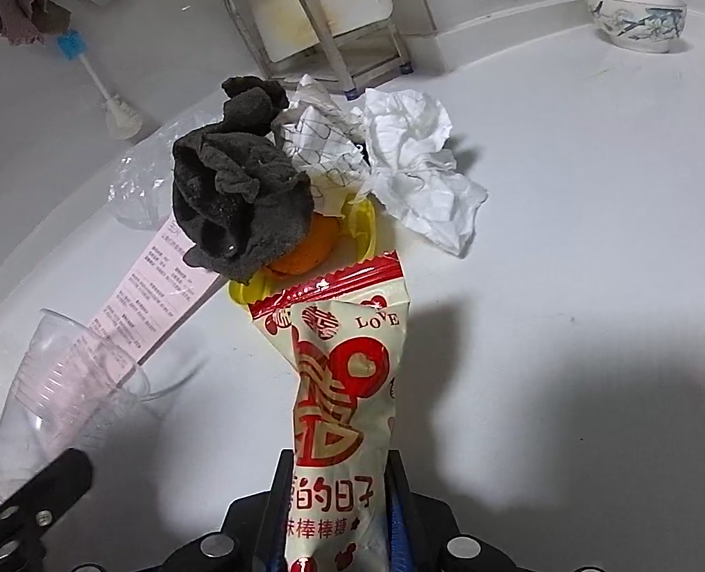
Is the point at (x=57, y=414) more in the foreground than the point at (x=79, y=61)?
Yes

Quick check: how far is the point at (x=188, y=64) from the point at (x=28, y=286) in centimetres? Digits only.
35.5

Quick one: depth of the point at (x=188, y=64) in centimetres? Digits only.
48.5

